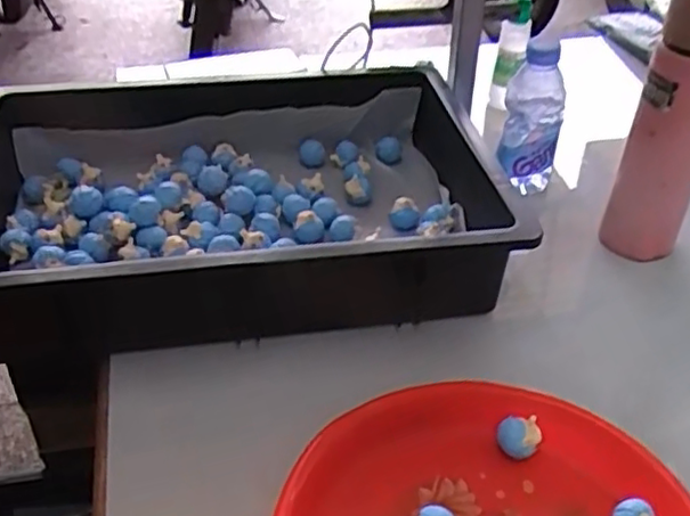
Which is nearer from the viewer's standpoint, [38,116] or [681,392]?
[681,392]

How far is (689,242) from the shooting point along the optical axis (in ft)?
2.305

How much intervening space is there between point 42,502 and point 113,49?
6.359 ft

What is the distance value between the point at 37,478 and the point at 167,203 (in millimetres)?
765

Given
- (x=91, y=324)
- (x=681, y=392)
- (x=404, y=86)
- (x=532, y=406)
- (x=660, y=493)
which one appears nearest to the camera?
(x=660, y=493)

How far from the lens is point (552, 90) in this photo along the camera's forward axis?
0.702 m

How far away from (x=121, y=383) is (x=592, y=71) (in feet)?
2.824

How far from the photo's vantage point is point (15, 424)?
1380 millimetres

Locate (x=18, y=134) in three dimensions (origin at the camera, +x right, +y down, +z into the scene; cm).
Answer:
(-31.2, -11.8, 70.0)

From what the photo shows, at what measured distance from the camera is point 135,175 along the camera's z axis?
2.256 feet

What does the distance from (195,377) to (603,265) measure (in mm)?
379

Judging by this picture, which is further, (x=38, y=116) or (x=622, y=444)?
(x=38, y=116)

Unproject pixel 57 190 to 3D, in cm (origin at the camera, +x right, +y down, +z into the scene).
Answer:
(-27.6, -6.5, 70.4)

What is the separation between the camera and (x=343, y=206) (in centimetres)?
70.4

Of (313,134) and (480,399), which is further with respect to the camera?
(313,134)

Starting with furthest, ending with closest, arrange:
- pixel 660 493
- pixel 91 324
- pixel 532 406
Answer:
1. pixel 91 324
2. pixel 532 406
3. pixel 660 493

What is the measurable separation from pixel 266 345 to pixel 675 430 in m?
0.307

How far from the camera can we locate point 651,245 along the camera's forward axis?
65.7cm

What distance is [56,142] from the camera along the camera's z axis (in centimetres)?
71.2

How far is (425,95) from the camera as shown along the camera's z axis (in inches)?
29.88

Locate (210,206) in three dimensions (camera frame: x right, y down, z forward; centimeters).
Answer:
(-12.2, -4.6, 66.2)

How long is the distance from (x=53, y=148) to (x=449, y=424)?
0.472 m

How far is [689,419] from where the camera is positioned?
1.740 feet
